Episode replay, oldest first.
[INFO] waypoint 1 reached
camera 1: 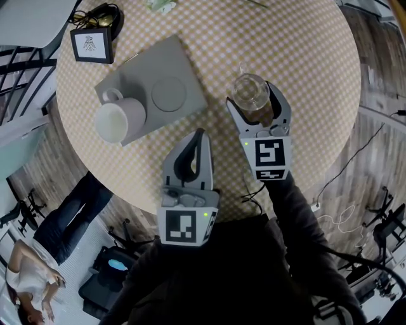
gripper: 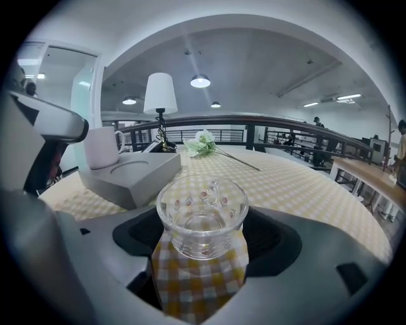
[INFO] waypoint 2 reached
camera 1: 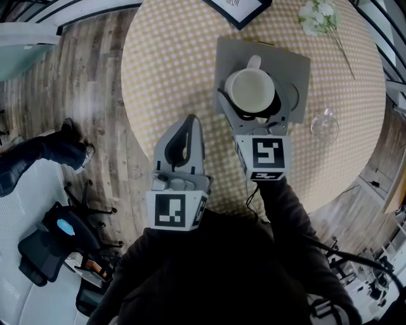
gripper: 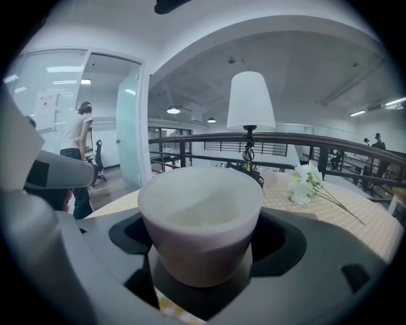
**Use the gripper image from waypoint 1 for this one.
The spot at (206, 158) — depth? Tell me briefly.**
37.4 centimeters from the camera.

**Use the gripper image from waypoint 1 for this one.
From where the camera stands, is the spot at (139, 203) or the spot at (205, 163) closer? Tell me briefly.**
Should be the spot at (139, 203).

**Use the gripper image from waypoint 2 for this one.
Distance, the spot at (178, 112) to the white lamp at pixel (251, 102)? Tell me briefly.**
The distance is about 388.5 centimeters.

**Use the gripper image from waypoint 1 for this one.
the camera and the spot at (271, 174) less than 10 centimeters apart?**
No.

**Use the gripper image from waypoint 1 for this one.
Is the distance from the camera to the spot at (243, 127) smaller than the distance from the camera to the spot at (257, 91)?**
No.

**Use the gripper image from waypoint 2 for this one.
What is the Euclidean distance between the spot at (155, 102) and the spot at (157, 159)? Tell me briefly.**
281.0 centimeters or so.

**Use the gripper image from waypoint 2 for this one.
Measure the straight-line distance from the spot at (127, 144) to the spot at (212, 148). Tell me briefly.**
Approximately 558.8 centimeters.

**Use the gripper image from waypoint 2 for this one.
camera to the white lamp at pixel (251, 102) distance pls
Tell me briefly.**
21.6 centimeters, roughly.

